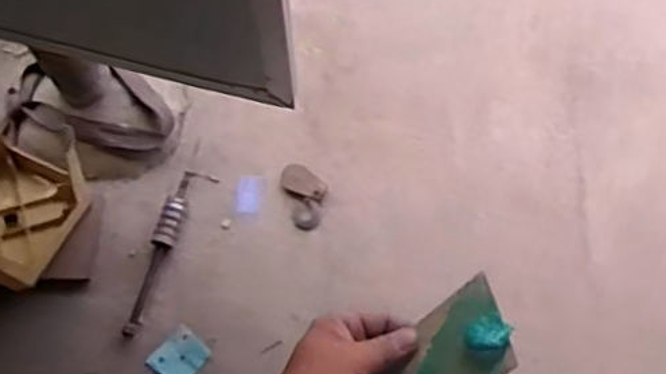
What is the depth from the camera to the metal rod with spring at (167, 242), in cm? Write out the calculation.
Opposite edges: (208, 175), (122, 336)
Physical size across the line of sight ≈ 38.5 cm
Apparent size = √((208 - 122)² + (336 - 175)²) = 183 px
Focal length ≈ 810 px
Distance = focal length · physical size / apparent size = 810 · 38.5 / 183 = 170.4 cm
